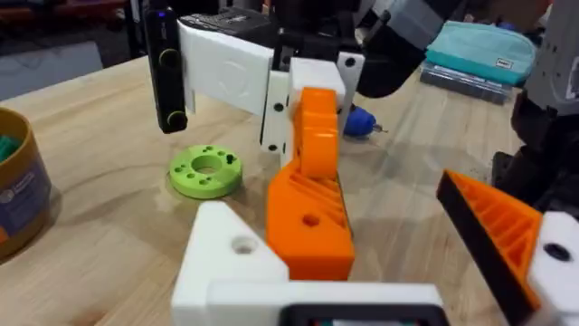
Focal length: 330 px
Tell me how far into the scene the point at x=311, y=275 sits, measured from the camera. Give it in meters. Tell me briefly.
In camera coordinates, the point at x=311, y=275 has a depth of 0.140 m.

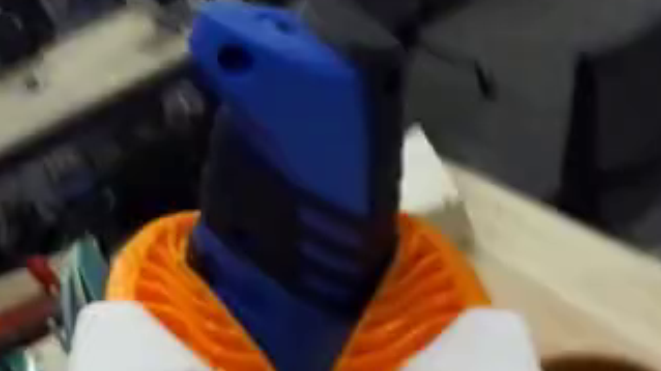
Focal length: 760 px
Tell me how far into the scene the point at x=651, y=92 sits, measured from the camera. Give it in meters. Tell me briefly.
In camera coordinates, the point at x=651, y=92 has a depth of 1.247 m.

